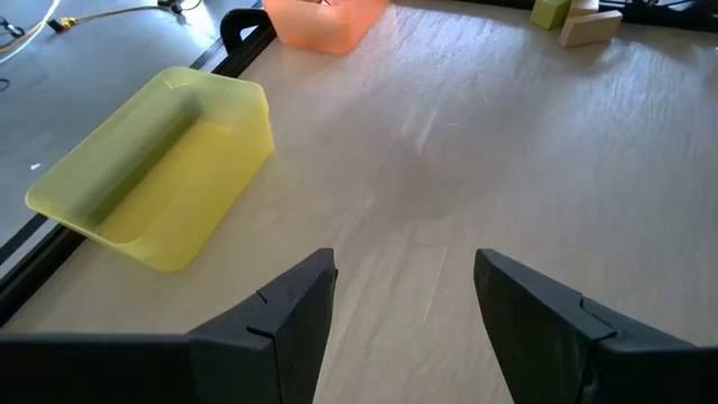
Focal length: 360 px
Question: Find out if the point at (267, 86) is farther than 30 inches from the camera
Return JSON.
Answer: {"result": false}

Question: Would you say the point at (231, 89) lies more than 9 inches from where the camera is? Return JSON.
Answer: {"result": true}

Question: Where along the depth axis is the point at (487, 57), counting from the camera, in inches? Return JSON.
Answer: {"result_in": 17.4}

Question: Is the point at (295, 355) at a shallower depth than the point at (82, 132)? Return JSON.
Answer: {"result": true}

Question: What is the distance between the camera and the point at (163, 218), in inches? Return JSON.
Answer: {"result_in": 10.5}

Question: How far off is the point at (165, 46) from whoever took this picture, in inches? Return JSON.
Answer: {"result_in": 84.1}

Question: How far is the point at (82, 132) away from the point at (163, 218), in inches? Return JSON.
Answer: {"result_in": 77.3}

